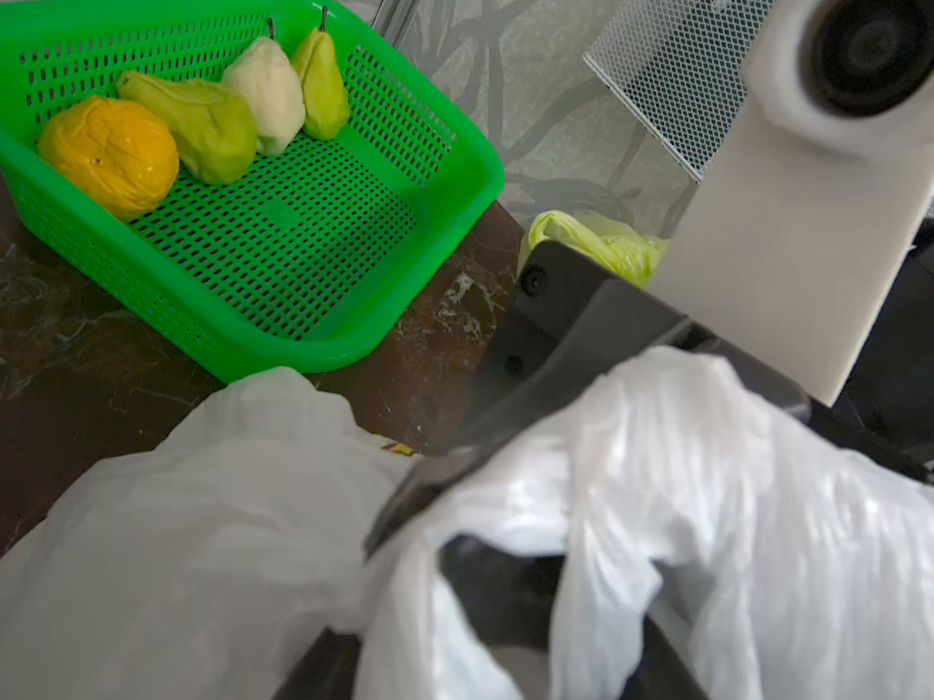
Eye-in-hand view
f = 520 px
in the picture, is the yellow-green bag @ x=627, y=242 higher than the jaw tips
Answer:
Yes.
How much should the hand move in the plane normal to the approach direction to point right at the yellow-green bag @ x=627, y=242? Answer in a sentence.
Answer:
The gripper should go 12.5 centimetres to the right and 4.8 centimetres down.
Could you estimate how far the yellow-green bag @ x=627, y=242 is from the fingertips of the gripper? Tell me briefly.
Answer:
Estimated at 41.2 centimetres.
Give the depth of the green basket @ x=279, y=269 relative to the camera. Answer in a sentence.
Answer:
The depth is 41.5 centimetres.
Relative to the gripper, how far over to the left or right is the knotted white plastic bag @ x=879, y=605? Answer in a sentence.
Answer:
It comes to 4.9 centimetres to the right.
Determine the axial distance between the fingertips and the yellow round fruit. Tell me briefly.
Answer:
27.2 centimetres forward.
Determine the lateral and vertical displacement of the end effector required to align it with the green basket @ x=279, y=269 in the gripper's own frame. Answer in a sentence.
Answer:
In the gripper's frame, pointing the fingers straight at the green basket @ x=279, y=269 calls for a shift of 16.7 centimetres to the left and 5.1 centimetres down.
